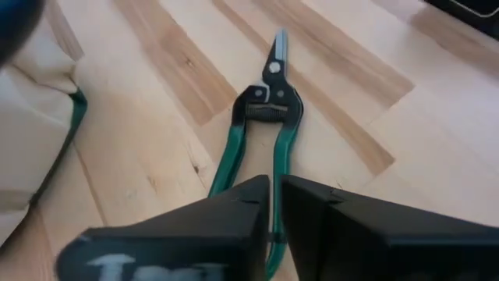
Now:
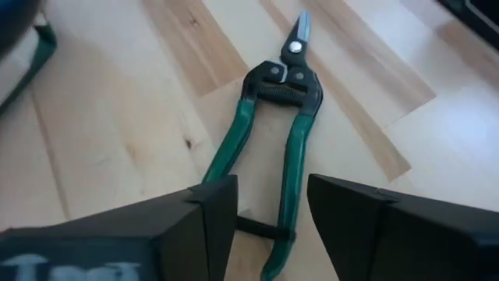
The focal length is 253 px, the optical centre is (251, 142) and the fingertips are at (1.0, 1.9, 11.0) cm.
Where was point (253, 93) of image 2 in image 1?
[241, 115]
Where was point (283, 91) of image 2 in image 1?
[268, 110]
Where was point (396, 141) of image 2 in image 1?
[378, 137]
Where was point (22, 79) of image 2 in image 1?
[66, 139]
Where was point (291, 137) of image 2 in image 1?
[276, 149]
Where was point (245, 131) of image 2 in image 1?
[238, 149]
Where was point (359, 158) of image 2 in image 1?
[343, 158]
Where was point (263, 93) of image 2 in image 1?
[251, 114]
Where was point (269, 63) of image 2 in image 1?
[253, 87]
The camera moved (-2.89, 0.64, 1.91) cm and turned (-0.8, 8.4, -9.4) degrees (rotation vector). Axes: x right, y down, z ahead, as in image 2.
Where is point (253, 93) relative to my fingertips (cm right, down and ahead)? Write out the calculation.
In image 1: (241, 115)
Lens distortion: small
Corrected for the turn = (241, 115) rotated by (0.8, -8.4, 9.4) degrees = (208, 107)
Parallax in x = 208 - 253 = -45 px
Pixels from centre = 208 - 251 = -43 px
Depth = (focal length * move right - pixels from centre * move ahead) / parallax = (253 * (-2.89) - (-43) * 1.91) / (-45) = (-731.17 - (-82.13)) / (-45) = -649.04 / (-45) = 14.4 cm
Right of the camera = (x - centre x) * depth / focal length = (253 - 251) * 14.4 / 253 = 0.1 cm
Down from the camera = (y - centre y) * depth / focal length = (93 - 142) * 14.4 / 253 = -2.8 cm
Offset = (right, down, depth) - fingertips = (0.1, -2.8, 14.4) - (1.0, 1.9, 11.0) = (-0.9, -4.7, 3.4) cm
Between the fingers? no
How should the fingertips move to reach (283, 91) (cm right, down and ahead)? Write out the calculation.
In image 1: (268, 110)
Lens distortion: small
Corrected for the turn = (268, 110) rotated by (0.8, -8.4, 9.4) degrees = (236, 107)
Parallax in x = 236 - 283 = -47 px
Pixels from centre = 236 - 251 = -15 px
Depth = (focal length * move right - pixels from centre * move ahead) / parallax = (253 * (-2.89) - (-15) * 1.91) / (-47) = (-731.17 - (-28.65)) / (-47) = -702.52 / (-47) = 14.9 cm
Right of the camera = (x - centre x) * depth / focal length = (283 - 251) * 14.9 / 253 = 1.9 cm
Down from the camera = (y - centre y) * depth / focal length = (91 - 142) * 14.9 / 253 = -3.0 cm
Offset = (right, down, depth) - fingertips = (1.9, -3.0, 14.9) - (1.0, 1.9, 11.0) = (0.9, -4.9, 3.9) cm
Between the fingers? no
